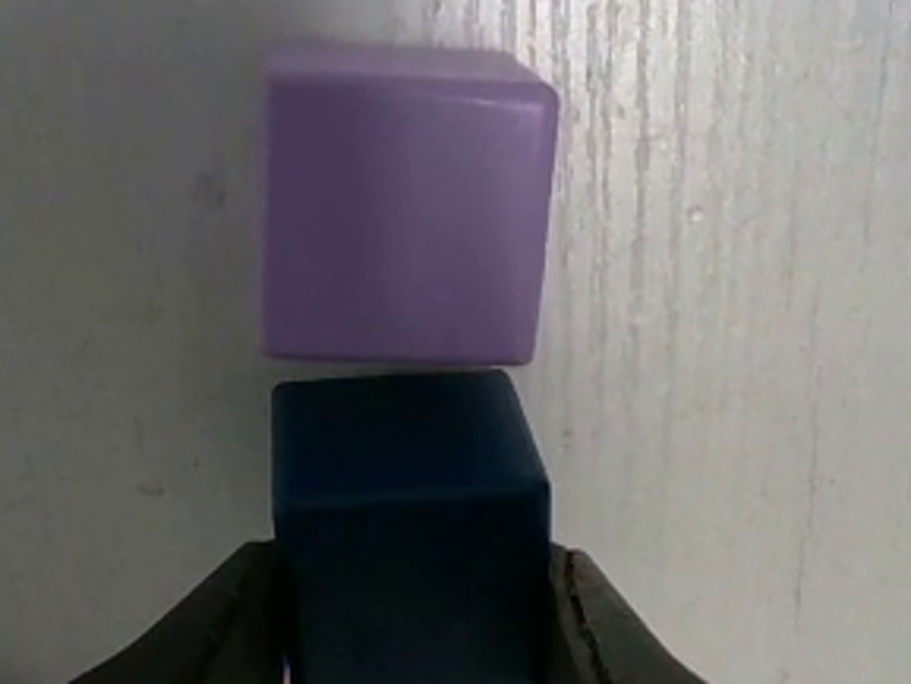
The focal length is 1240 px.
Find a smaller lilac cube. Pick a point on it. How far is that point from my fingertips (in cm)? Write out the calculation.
Where the fingertips would meet: pixel (418, 575), depth ≈ 14.9 cm
Smaller lilac cube: pixel (411, 159), depth ≈ 12.2 cm
Ahead = object depth - fingertip depth = 12.2 - 14.9 = -2.7 cm
Right of the fingertips ≈ 0.0 cm
Down from the fingertips ≈ -4.4 cm
Total distance = √(ahead² + right² + down²) = √((-2.7)² + 0.0² + (-4.4)²) = 5.2 cm
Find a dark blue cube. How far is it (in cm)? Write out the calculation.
Location: (411, 480)
Edge pixels: (283, 548), (550, 530)
Size in pixels = √((550 - 283)² + (548 - 530)²) = 268 px
Physical size ≈ 2.9 cm
Distance from the camera = focal length · physical size / size in pixels = 1240 · 2.9 / 268 = 13.4 cm
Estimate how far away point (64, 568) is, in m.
0.168
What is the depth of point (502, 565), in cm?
13.8
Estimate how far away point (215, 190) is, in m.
0.151
